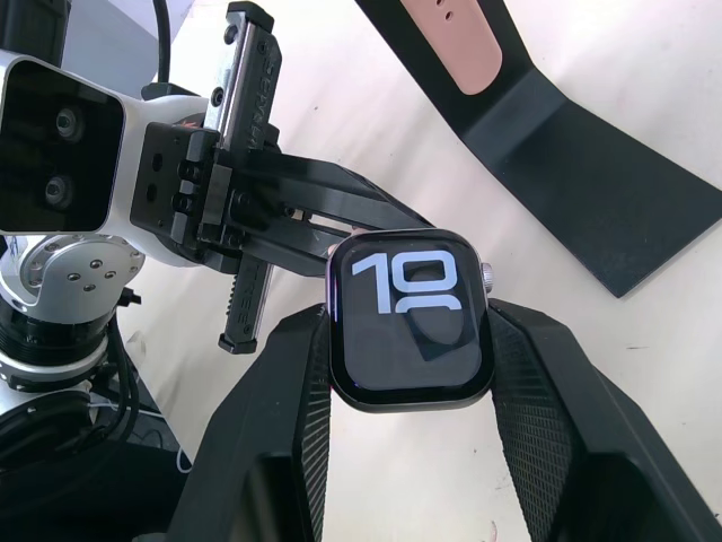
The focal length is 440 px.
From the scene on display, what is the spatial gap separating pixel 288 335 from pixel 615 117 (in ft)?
0.69

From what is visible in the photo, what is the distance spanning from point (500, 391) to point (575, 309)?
0.13 m

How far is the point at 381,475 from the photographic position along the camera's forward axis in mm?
232

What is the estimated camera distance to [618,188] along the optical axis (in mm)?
203

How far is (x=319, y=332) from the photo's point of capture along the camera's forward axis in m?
0.09

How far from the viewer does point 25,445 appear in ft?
0.94

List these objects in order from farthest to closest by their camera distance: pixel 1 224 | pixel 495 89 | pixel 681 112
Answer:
1. pixel 495 89
2. pixel 681 112
3. pixel 1 224

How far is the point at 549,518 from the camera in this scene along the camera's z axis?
0.07 m

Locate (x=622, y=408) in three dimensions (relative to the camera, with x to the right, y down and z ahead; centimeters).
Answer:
(3.7, 1.9, 6.3)

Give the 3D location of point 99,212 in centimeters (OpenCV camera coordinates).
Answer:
(-8.3, -1.9, 13.8)

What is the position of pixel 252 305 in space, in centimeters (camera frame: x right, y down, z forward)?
(-3.9, 1.2, 15.5)

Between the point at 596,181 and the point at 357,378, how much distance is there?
0.577 ft

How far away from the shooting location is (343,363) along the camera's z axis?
0.09 metres

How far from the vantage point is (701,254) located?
0.18 metres

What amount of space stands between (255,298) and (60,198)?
2.56 inches

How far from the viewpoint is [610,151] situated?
0.21 m

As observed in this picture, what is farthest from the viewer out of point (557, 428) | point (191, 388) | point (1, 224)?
point (191, 388)

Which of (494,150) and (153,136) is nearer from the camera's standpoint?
(153,136)

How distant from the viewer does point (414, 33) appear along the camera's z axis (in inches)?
6.93

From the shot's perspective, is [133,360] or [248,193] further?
[133,360]

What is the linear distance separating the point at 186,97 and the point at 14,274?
5.12 inches

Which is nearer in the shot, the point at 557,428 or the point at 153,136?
the point at 557,428

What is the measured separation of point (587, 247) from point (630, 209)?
2.4 cm
